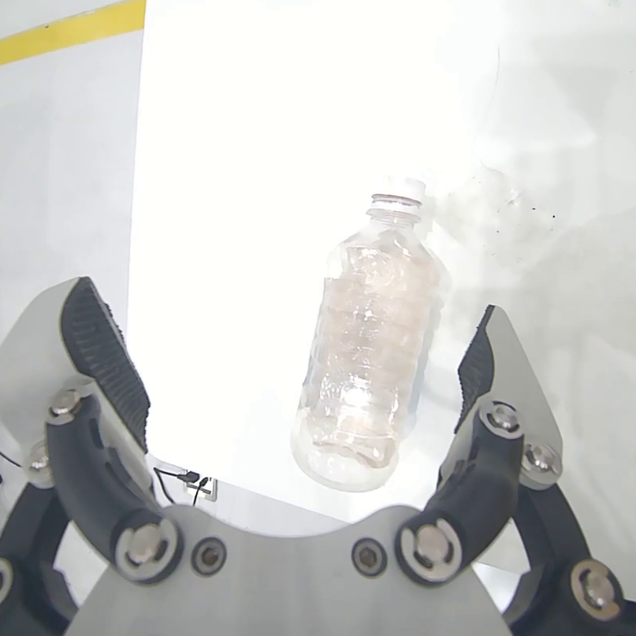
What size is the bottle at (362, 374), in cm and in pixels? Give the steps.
Actual size ≈ 18.1 cm
Endpoints: (338, 489), (403, 179)
Size in pixels = √((403 - 338)² + (489 - 179)²) = 317 px
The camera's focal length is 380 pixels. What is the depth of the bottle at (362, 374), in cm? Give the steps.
Depth = focal length × actual size / size in pixels = 380 × 18.1 / 317 = 21.7 cm
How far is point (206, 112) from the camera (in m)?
0.301
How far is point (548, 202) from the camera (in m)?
0.220
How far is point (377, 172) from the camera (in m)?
0.256
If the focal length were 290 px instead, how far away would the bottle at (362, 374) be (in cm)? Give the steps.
Depth = focal length × actual size / size in pixels = 290 × 18.1 / 317 = 16.6 cm
